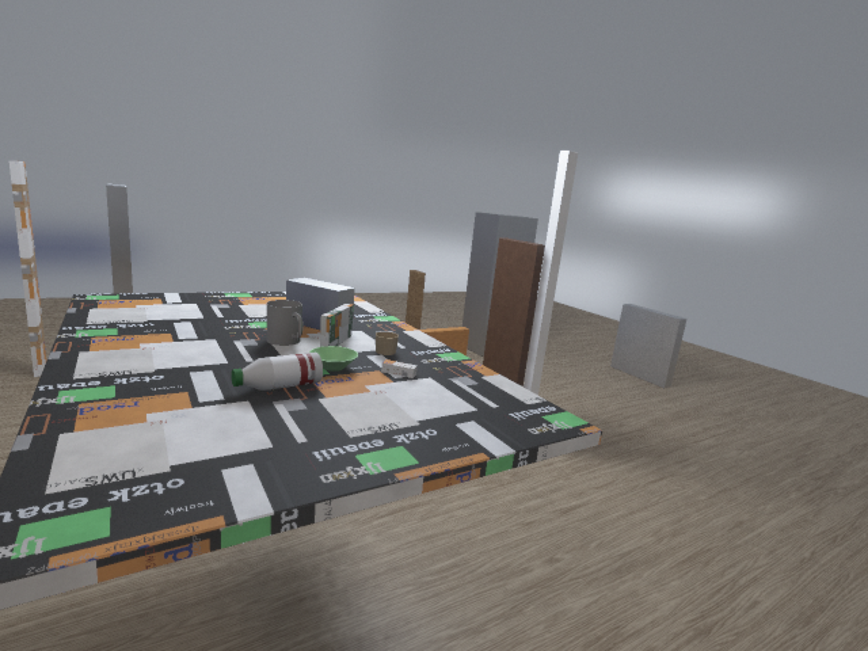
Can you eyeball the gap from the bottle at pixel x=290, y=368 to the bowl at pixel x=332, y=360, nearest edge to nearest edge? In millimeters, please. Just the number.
19

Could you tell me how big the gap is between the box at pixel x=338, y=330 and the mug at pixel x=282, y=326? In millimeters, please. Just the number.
40

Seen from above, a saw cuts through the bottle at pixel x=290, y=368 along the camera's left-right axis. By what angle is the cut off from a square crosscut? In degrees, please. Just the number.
52

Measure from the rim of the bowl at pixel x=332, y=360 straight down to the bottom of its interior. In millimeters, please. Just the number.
23

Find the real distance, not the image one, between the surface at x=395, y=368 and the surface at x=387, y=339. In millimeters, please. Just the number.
124

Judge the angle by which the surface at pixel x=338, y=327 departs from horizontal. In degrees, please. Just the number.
90

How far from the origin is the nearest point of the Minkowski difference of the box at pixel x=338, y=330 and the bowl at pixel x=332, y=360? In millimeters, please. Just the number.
49

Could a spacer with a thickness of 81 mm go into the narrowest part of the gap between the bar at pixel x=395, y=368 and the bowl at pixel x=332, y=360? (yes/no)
no

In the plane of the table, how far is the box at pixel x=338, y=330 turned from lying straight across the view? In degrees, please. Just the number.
78

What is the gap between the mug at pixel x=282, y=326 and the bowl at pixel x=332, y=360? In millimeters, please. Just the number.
86

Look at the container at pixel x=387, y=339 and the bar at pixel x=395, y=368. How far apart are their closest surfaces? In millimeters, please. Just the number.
87

